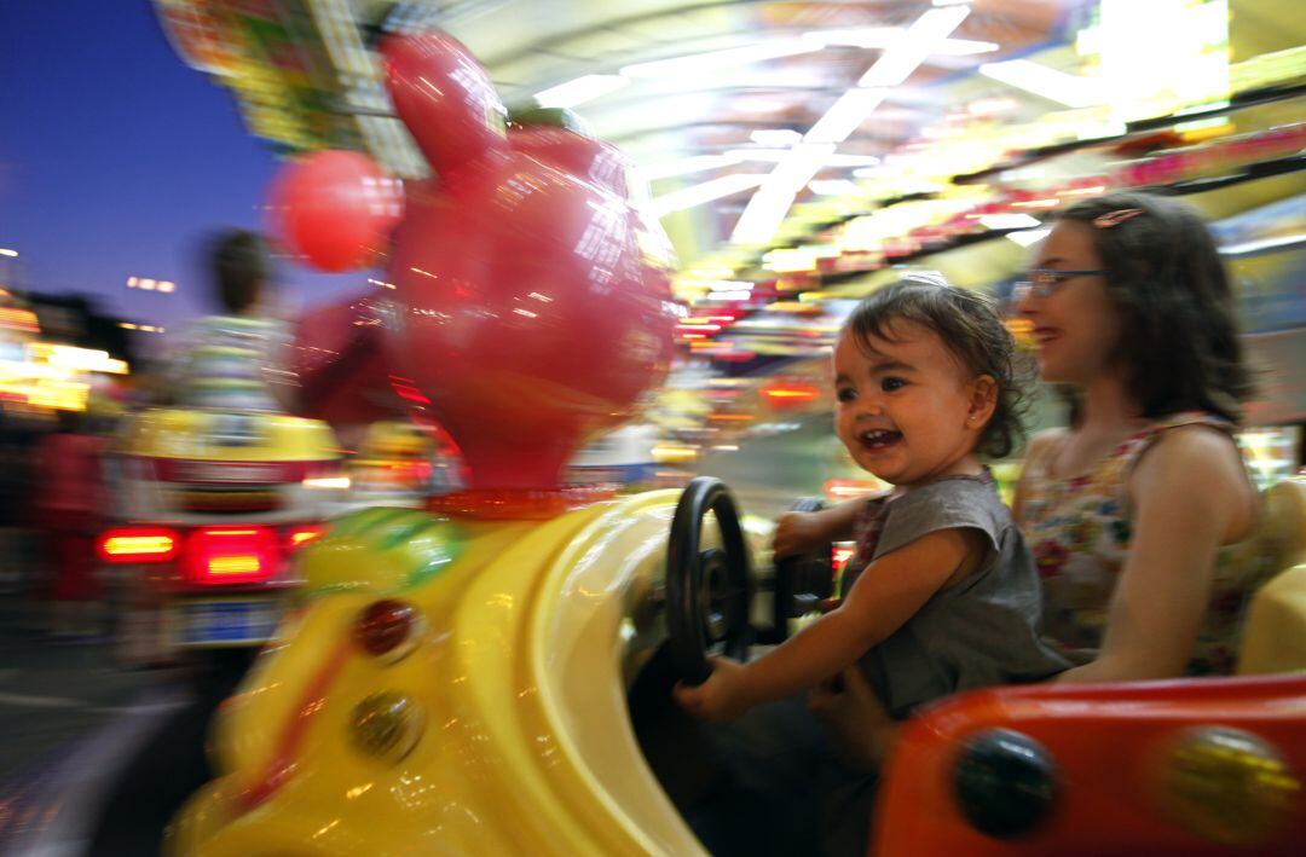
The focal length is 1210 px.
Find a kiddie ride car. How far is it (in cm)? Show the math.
Location: (215, 526)
Edge pixels: (152, 659), (267, 413)
Size in pixels = √((267 − 152)² + (659 − 413)²) = 272 px
Real size ≈ 56.2 cm
Distance from the camera = focal length × real size ÷ size in pixels = 1210 × 56.2 ÷ 272 = 250.0 cm
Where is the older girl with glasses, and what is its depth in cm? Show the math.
Location: (1126, 455)
Edge pixels: (1094, 678), (1165, 200)
Size in pixels = √((1165 − 1094)² + (678 − 200)²) = 483 px
Real size ≈ 49.3 cm
Distance from the camera = focal length × real size ÷ size in pixels = 1210 × 49.3 ÷ 483 = 123.5 cm
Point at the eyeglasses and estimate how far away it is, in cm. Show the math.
Location: (1047, 282)
Edge pixels: (1011, 293), (1104, 271)
Size in pixels = √((1104 − 1011)² + (293 − 271)²) = 96 px
Real size ≈ 10.2 cm
Distance from the camera = focal length × real size ÷ size in pixels = 1210 × 10.2 ÷ 96 = 128.6 cm
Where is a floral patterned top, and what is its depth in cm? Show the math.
Location: (1103, 549)
Edge pixels: (1024, 473), (1236, 653)
Size in pixels = √((1236 − 1024)² + (653 − 473)²) = 278 px
Real size ≈ 28.2 cm
Distance from the camera = focal length × real size ÷ size in pixels = 1210 × 28.2 ÷ 278 = 122.7 cm
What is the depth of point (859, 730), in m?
1.146
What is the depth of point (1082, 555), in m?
1.225
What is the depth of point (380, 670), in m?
1.079
